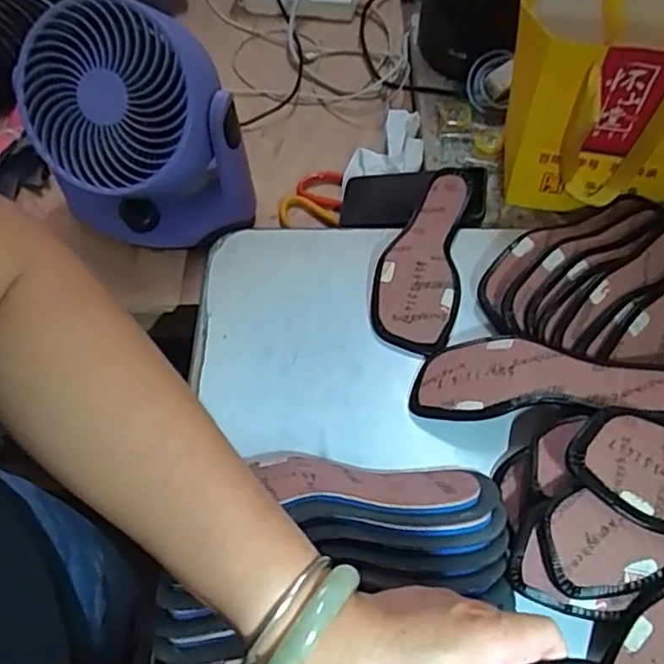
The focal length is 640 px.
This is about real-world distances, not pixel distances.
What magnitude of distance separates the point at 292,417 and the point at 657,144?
44.2 cm

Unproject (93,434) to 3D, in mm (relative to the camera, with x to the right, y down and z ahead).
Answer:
(-103, 46, 283)

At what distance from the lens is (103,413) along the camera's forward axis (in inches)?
11.18

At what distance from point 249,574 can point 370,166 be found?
1.979ft

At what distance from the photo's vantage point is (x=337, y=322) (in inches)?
24.19

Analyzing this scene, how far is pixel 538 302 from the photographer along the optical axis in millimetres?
569

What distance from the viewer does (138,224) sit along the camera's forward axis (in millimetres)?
721

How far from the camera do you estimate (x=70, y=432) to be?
284mm

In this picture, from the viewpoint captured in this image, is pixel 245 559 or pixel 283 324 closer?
pixel 245 559

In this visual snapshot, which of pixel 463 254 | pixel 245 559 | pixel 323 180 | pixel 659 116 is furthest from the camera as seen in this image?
pixel 323 180

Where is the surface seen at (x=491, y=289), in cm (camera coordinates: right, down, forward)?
(15.4, -3.8, 59.9)

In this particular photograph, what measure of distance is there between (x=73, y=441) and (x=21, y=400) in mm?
29

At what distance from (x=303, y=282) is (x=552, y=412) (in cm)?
26.8

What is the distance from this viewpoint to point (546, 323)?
0.56m

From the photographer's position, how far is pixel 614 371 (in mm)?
512

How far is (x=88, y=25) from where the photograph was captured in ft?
1.97

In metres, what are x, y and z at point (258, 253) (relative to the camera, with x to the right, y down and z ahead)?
(-0.071, -0.077, 0.664)

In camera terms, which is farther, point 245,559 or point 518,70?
point 518,70

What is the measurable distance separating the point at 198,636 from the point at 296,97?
0.69m

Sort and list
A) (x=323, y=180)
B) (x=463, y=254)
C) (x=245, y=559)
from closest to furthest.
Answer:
(x=245, y=559) < (x=463, y=254) < (x=323, y=180)

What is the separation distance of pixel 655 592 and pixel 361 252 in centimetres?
39.9

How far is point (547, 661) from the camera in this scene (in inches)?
11.36
